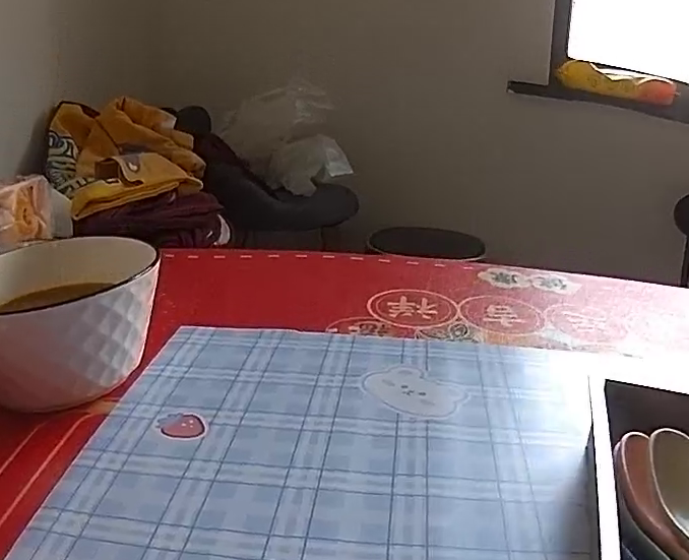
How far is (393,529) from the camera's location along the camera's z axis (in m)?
0.25

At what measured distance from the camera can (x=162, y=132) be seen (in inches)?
38.16

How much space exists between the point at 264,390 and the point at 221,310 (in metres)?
0.14

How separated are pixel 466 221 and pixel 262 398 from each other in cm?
103.0

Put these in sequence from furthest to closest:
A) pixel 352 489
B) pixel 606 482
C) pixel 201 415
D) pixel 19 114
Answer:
pixel 19 114 → pixel 201 415 → pixel 352 489 → pixel 606 482

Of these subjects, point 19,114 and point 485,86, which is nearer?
point 19,114

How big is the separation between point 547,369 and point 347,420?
15.3 centimetres

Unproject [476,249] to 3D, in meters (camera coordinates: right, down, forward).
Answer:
(0.252, -0.063, 1.199)

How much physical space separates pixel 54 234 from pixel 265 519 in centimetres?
59.1

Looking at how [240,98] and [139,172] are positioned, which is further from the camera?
[240,98]

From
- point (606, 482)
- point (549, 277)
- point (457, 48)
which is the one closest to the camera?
point (606, 482)

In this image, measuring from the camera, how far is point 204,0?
1247mm

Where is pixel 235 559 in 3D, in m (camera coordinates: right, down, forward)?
(-0.047, 0.111, 0.234)

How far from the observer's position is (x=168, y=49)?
128.0 cm

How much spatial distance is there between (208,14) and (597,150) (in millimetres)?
872

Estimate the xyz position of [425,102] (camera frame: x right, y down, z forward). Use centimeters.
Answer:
(15.8, -37.7, 126.9)

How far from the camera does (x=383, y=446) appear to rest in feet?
1.03

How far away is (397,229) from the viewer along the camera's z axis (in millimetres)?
1313

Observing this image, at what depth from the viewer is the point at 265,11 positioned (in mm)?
1247

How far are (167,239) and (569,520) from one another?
0.66m

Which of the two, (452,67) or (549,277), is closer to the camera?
(549,277)

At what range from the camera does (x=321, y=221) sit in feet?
3.71

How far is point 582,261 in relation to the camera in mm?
1316
